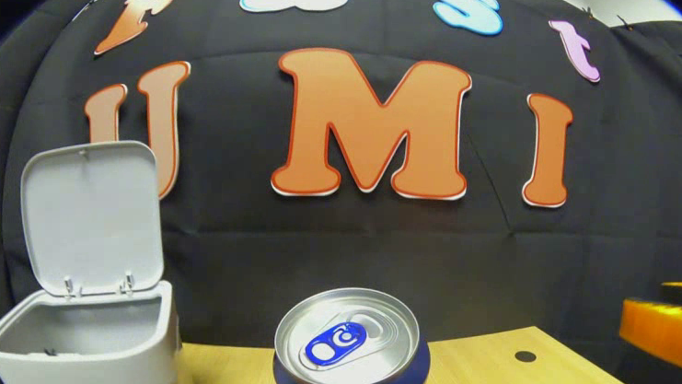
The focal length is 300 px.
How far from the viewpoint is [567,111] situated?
22.56 inches

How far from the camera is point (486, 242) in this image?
1.961 feet

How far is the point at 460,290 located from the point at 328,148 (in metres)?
0.471

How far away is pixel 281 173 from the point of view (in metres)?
0.567

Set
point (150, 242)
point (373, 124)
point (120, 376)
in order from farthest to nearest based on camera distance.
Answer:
point (373, 124) > point (150, 242) > point (120, 376)

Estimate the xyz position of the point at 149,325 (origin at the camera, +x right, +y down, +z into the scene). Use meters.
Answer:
(-0.300, 0.211, 0.337)

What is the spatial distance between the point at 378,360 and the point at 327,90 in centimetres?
53.9

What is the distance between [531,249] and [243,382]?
0.775 metres

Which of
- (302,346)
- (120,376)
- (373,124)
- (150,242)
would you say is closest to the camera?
(302,346)

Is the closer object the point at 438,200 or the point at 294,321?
the point at 294,321

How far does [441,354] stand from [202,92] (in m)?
0.873

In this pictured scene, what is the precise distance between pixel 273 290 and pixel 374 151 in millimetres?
400

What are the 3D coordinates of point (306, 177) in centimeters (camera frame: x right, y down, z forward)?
(-6.7, -3.3, 56.7)

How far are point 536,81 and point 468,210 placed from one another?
426 mm

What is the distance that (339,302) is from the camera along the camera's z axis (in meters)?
0.111

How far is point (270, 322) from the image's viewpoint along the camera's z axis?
624 mm

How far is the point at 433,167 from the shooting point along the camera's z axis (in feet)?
1.829

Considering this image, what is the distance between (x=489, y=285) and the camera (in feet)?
2.032

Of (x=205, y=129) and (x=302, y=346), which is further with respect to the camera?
(x=205, y=129)

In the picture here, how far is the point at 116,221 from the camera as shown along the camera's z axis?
32.6 cm

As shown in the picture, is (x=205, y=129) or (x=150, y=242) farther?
(x=205, y=129)

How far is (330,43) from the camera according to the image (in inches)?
21.71

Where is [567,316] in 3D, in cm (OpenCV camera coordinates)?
(71.7, 39.8, 64.3)
